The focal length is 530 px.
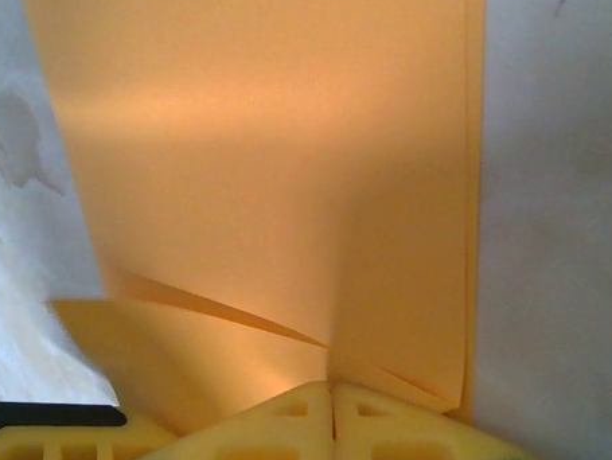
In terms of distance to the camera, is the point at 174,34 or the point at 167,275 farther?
the point at 167,275

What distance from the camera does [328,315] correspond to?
0.086 meters

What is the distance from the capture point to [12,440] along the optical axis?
0.117 m

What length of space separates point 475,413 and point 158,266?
0.073m

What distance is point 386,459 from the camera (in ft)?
0.238

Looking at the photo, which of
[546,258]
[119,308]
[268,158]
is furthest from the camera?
[119,308]

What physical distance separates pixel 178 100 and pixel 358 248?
0.041m

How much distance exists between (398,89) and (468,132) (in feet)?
0.033

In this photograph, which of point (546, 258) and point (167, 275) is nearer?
point (546, 258)

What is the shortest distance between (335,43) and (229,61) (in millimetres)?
20

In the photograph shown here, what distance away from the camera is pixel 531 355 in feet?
0.212

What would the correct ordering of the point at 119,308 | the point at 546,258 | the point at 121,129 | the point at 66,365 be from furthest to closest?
1. the point at 66,365
2. the point at 119,308
3. the point at 121,129
4. the point at 546,258

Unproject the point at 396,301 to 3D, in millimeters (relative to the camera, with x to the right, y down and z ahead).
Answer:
(13, 10, 75)

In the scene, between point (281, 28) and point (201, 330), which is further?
point (201, 330)

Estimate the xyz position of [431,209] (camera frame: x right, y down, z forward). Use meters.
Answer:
(0.016, -0.003, 0.066)

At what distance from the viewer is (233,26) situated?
77 mm

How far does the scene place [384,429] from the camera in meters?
0.074

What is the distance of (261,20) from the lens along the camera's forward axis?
0.073 m

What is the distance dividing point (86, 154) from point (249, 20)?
0.064 m

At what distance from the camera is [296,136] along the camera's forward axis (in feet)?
0.251

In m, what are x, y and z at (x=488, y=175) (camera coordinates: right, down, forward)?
(0.021, -0.006, 0.059)

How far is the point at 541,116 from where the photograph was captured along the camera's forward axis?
0.174 feet
